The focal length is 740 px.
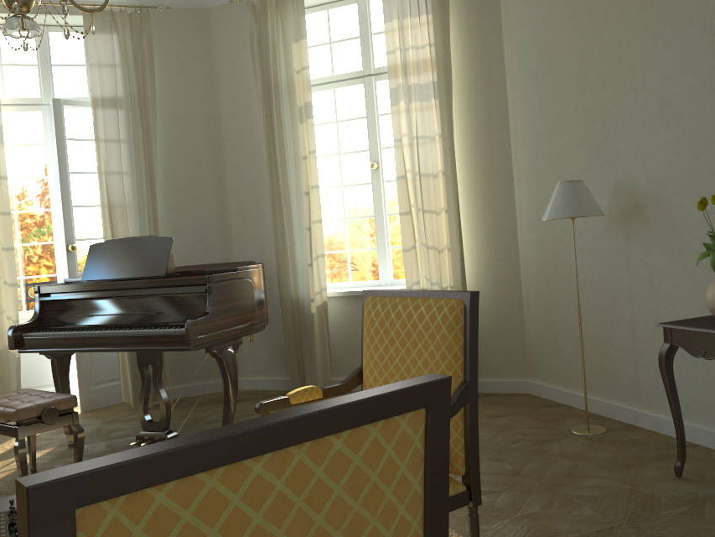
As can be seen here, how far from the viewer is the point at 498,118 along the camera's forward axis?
225 inches

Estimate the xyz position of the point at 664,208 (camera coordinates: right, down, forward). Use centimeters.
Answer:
(177, -35, 428)

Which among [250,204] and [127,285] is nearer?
[127,285]

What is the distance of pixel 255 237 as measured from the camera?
263 inches

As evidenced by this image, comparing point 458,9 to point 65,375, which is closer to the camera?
point 65,375

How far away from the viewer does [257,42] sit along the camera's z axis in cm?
630

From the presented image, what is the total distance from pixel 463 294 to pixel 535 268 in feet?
9.73

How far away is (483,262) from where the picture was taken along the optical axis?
230 inches

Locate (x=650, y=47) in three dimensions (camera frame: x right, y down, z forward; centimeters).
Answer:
(169, -127, 426)

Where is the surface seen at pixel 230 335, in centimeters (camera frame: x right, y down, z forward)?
(-80, 42, 469)

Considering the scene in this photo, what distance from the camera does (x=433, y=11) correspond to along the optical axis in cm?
568

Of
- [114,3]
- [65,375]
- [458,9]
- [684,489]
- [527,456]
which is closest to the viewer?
[684,489]

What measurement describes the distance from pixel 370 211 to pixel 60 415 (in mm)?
3209

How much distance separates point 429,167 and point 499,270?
3.19ft

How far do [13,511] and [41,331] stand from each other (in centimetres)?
292

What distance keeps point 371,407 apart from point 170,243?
3954mm

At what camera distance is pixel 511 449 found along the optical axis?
4388 millimetres

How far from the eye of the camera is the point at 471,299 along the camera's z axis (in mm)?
2710

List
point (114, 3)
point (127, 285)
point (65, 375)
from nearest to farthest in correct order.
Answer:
point (127, 285) < point (65, 375) < point (114, 3)

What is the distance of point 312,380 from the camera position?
630 cm

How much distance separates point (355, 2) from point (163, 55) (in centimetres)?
178

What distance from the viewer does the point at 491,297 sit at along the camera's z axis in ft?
19.2

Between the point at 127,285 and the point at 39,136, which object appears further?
the point at 39,136
